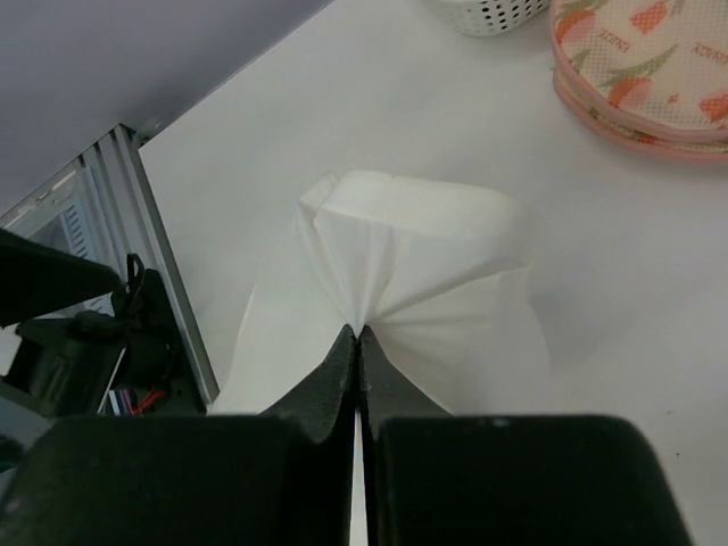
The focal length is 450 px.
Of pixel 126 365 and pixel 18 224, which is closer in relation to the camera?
pixel 126 365

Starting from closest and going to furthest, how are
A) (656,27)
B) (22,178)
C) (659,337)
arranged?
(656,27), (659,337), (22,178)

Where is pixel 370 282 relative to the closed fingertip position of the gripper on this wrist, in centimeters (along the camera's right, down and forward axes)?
(0.5, -1.8, 0.4)

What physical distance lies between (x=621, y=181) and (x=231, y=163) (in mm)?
396

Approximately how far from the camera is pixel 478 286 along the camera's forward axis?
0.15 m

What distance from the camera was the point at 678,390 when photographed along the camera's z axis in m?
0.33

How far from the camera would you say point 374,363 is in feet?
0.36

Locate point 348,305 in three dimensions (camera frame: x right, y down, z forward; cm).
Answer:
(-0.5, 1.1, 15.4)

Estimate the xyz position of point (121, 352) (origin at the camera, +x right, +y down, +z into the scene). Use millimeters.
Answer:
(-212, 69, 389)

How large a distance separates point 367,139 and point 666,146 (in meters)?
0.26

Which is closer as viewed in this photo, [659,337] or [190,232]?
[659,337]

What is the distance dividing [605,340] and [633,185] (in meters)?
0.13

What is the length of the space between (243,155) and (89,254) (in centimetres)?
24.6

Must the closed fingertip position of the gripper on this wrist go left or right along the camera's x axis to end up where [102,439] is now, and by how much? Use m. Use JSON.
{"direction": "left", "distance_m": 0.018}

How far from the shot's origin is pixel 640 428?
0.33 metres

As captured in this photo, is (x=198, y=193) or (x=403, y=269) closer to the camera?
(x=403, y=269)

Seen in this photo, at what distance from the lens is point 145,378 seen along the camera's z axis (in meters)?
0.45

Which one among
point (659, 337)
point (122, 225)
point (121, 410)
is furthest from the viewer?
point (122, 225)

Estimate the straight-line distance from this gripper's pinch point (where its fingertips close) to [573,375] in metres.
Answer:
0.27

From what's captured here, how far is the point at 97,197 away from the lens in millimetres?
573

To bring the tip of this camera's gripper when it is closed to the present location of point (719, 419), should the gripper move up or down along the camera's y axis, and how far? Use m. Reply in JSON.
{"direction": "down", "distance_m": 0.083}

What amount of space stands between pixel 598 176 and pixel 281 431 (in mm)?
402

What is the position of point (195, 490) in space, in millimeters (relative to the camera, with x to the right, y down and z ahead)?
(-12, 15, 31)

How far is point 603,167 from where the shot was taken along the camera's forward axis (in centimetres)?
36.9

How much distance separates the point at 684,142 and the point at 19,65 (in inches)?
24.67

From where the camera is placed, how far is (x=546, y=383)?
0.36 m

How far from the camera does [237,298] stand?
1.559ft
